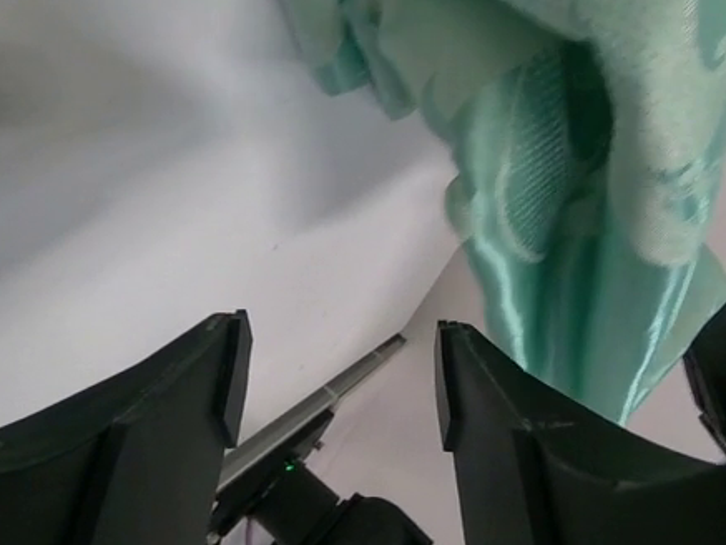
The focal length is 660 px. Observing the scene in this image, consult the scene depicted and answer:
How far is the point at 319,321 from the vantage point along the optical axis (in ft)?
1.407

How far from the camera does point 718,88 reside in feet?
0.400

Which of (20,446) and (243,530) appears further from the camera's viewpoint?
(243,530)

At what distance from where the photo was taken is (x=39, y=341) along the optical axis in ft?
0.599

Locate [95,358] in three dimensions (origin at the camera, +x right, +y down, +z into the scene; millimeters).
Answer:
(-89, 28, 216)

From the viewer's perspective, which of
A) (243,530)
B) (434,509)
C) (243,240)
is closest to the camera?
(243,240)

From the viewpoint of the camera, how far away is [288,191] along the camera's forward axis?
249 millimetres

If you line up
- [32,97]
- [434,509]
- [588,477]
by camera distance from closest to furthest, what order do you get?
1. [588,477]
2. [32,97]
3. [434,509]

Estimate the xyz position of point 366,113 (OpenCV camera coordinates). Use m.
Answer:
(0.001, -0.064, 0.262)

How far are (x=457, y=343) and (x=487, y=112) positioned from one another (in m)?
0.048

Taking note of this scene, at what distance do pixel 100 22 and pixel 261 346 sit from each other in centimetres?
24.7

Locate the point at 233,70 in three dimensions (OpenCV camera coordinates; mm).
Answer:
(-35, -54, 173)

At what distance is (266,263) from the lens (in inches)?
11.24

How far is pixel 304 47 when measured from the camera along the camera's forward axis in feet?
0.600

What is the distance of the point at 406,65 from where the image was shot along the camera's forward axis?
0.148 m

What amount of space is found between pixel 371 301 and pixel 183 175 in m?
0.342

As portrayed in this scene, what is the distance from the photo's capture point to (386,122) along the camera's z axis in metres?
0.285

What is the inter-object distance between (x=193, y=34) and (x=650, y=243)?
0.114 meters

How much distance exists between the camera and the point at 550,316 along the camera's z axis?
175mm

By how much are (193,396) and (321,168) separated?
157mm

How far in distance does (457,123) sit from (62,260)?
0.103m

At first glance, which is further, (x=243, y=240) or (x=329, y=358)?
(x=329, y=358)
